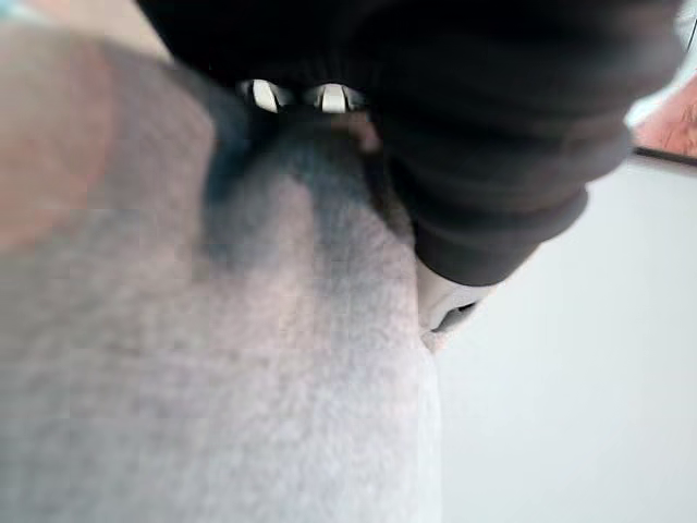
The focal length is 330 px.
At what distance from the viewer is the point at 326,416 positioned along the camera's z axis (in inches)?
2.58

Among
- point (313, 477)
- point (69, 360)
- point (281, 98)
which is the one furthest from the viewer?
point (281, 98)

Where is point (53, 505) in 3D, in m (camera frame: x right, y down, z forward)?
(-0.049, 0.038, 0.052)

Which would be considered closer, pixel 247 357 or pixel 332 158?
pixel 247 357

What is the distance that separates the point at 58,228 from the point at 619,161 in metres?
0.091

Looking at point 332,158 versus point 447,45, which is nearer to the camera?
point 447,45

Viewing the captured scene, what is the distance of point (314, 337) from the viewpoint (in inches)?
2.67

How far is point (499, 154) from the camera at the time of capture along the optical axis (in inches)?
2.24

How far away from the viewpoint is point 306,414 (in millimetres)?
62

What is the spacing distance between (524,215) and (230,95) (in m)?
0.066

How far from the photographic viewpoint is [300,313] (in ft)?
0.221

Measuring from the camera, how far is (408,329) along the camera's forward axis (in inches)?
3.14

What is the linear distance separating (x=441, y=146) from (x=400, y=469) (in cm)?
7.3

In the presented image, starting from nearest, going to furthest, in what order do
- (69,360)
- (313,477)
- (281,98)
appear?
(69,360), (313,477), (281,98)

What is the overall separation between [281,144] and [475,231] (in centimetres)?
4.8

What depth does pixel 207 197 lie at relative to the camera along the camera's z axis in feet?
0.201

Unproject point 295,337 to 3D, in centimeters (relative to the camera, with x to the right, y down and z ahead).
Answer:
(-1.2, 1.3, 6.5)

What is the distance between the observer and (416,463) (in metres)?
0.082

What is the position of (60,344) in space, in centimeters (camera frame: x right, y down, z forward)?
(-3.7, 0.9, 4.1)

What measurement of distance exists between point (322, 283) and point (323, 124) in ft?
0.137

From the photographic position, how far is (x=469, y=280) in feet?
0.265

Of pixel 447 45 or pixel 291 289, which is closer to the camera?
pixel 447 45
